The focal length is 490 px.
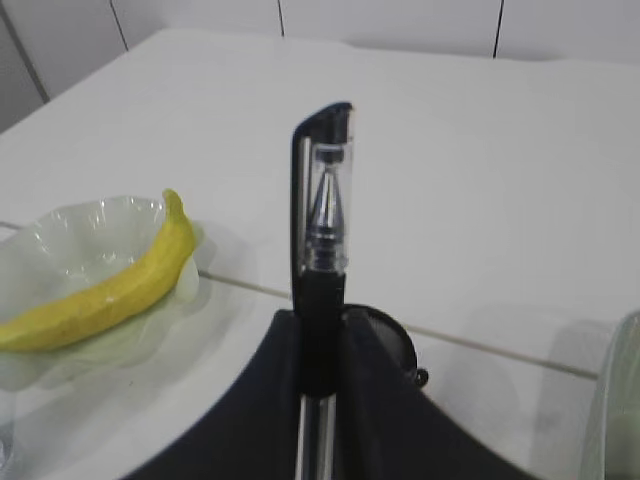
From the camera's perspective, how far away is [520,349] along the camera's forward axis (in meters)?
0.42

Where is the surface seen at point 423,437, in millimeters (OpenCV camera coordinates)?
(14, 30, 68)

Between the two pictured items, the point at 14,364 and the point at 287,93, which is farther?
the point at 287,93

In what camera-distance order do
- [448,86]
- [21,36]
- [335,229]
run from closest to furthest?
[335,229] → [448,86] → [21,36]

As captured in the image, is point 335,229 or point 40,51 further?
point 40,51

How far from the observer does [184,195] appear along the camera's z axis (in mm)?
615

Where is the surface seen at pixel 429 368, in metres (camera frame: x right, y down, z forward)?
(0.089, 0.122, 0.409)

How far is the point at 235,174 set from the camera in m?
0.64

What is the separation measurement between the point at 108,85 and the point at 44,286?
49.6 cm

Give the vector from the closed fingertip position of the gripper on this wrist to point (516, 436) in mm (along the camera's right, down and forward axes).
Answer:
(143, 131, 239)

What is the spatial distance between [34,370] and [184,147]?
36.8cm

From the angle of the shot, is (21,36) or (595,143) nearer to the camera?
(595,143)

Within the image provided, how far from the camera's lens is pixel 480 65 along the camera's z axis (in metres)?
0.81

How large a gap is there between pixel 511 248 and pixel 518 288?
0.05 meters

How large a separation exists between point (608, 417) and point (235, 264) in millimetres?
353

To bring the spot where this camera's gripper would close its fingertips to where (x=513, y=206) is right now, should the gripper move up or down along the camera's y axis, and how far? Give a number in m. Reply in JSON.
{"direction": "up", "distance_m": 0.042}

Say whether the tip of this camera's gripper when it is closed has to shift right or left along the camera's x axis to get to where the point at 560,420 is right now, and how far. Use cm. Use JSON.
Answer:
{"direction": "right", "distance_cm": 17.8}

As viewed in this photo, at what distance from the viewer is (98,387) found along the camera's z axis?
42.2cm

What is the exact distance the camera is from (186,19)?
40.88 inches

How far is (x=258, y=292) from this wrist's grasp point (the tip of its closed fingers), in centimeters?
37.3

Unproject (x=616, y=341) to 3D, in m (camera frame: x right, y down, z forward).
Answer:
(0.184, 0.075, 0.309)

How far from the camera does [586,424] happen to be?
0.33 metres

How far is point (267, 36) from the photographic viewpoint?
3.217ft

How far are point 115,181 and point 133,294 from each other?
249 millimetres

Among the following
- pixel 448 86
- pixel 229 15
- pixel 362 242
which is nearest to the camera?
pixel 362 242

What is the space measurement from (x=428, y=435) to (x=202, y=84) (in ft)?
2.78

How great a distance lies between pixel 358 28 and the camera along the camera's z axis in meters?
0.90
